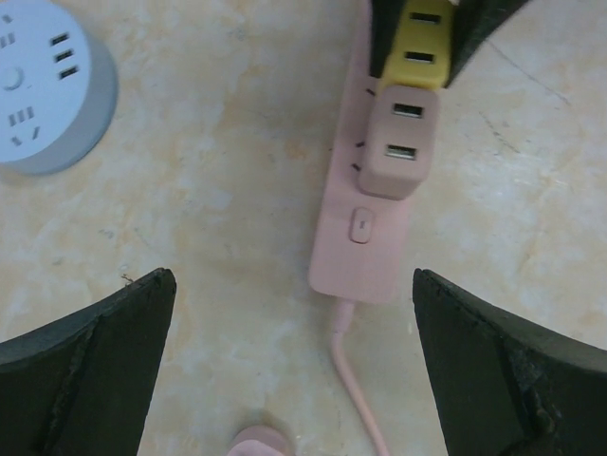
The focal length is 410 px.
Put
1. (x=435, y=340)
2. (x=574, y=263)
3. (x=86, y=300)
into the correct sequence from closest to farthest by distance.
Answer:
1. (x=435, y=340)
2. (x=574, y=263)
3. (x=86, y=300)

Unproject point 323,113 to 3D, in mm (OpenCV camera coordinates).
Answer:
(12, -70, 251)

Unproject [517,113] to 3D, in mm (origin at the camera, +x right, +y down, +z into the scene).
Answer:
(123, -66, 238)

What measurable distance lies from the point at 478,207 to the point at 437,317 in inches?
5.07

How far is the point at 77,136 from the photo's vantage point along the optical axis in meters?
0.249

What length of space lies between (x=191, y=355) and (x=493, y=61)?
25.0cm

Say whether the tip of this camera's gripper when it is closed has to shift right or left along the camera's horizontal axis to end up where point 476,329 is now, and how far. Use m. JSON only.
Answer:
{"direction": "right", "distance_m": 0.046}

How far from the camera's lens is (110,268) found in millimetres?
255

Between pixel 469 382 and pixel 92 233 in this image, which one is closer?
pixel 469 382

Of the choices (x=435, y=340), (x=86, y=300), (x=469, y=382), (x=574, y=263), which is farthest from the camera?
(x=86, y=300)

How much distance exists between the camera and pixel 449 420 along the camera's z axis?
11.7 cm

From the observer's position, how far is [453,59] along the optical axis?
0.173 metres

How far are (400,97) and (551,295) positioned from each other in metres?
0.142

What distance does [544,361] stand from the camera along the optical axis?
7.4 centimetres

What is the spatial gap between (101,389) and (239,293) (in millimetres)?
152

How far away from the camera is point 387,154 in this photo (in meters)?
0.170

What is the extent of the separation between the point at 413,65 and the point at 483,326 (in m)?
0.118

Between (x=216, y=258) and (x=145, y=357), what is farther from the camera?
(x=216, y=258)

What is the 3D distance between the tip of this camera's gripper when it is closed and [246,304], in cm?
10.2

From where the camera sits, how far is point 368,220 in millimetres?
214

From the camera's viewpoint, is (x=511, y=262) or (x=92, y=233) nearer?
(x=511, y=262)

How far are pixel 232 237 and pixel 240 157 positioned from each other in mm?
50

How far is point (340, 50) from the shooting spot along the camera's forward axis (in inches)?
10.04

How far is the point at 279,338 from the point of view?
0.781ft

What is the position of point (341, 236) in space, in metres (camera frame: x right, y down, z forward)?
(0.020, 0.004, 0.214)

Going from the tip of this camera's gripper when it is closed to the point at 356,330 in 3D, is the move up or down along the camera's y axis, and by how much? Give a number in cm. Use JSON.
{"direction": "down", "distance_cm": 3.9}

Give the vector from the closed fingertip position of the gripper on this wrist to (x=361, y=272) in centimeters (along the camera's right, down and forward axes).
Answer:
(3.4, 0.3, 6.2)
